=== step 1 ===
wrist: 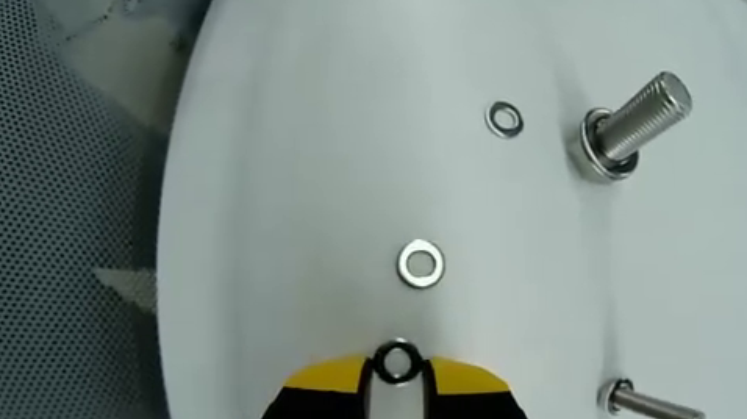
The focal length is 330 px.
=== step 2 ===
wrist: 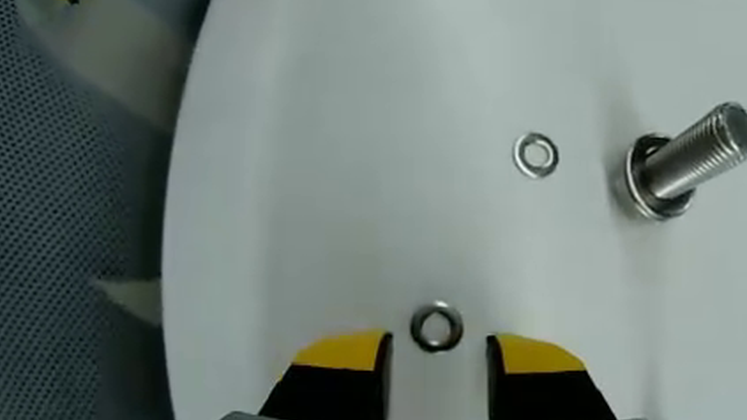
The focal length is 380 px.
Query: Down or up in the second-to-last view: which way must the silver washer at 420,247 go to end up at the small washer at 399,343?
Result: down
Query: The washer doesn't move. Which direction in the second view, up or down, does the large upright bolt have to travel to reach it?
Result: down
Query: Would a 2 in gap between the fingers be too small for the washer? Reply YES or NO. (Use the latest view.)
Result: NO
